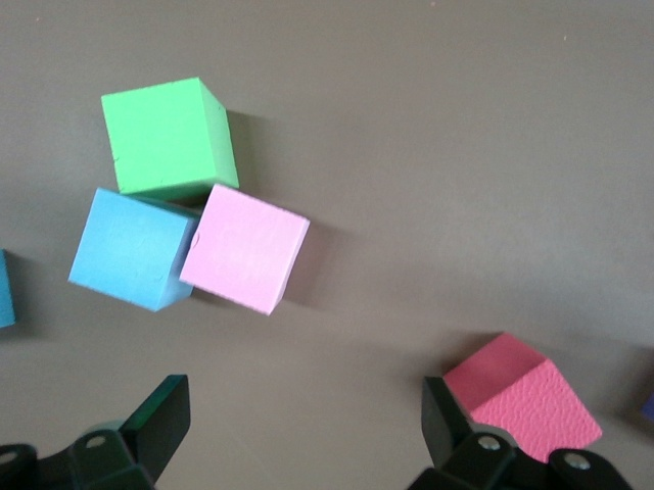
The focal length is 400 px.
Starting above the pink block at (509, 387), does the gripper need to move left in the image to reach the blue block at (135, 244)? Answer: Yes.
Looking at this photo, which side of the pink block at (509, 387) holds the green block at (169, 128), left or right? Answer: Left.
